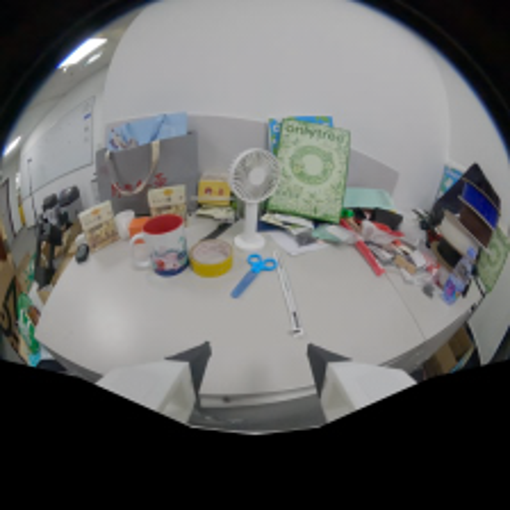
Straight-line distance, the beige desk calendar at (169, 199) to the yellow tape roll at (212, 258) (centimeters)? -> 19.4 cm
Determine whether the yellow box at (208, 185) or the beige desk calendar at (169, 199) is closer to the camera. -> the beige desk calendar
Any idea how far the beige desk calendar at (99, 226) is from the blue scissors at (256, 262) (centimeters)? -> 40.3 cm
